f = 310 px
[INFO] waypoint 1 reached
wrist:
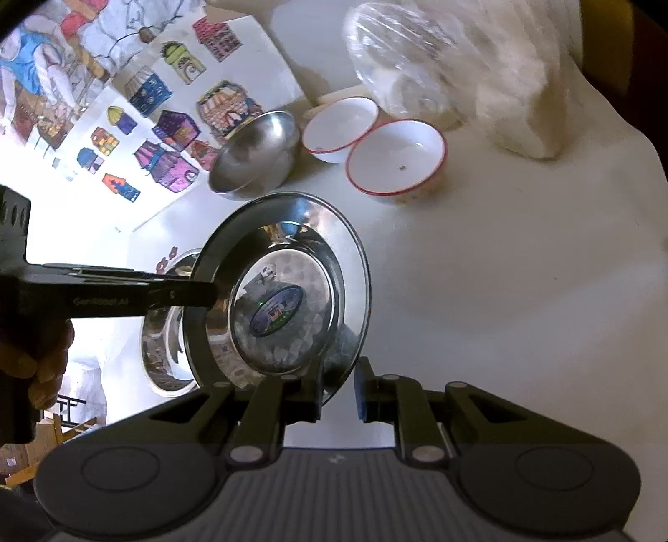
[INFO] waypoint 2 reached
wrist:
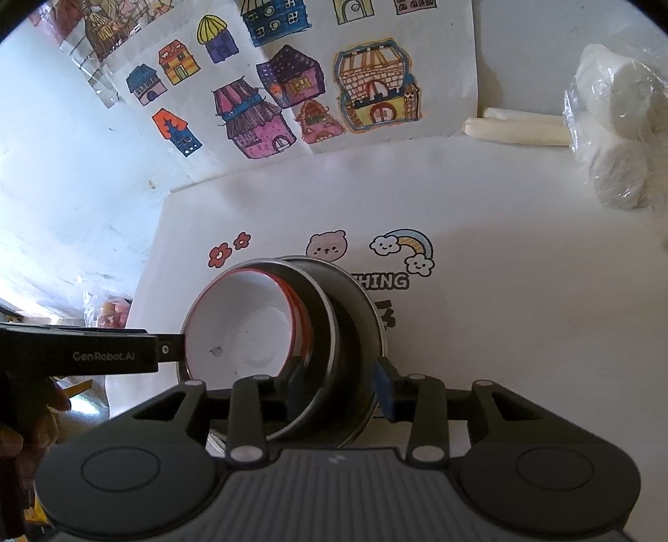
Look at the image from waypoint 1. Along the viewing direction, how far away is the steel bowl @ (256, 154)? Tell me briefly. 34.5cm or so.
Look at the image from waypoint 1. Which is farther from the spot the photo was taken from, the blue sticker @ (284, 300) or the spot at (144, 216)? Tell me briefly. the spot at (144, 216)
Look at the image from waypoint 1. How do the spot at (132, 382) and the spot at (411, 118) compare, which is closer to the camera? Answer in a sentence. The spot at (411, 118) is nearer.
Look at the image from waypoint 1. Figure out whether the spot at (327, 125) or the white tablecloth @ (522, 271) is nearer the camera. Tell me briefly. The white tablecloth @ (522, 271), it seems.
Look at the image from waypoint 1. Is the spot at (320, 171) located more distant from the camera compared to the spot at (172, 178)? no
